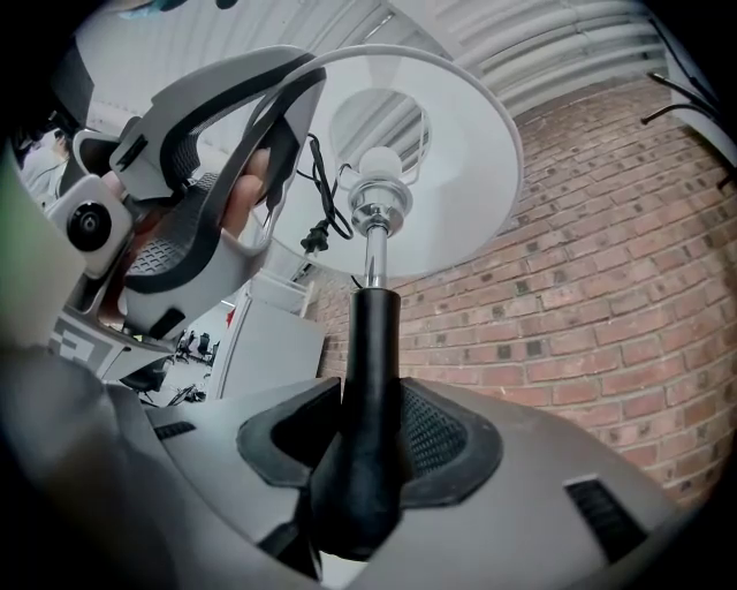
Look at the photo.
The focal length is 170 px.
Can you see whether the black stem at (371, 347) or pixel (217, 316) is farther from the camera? Pixel (217, 316).
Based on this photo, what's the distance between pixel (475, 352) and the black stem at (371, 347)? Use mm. 489 mm.
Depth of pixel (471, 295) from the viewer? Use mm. 528 mm.
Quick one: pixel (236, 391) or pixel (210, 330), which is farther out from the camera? Pixel (210, 330).
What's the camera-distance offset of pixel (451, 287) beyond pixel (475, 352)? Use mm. 152 mm.
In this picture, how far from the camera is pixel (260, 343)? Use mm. 822 mm.
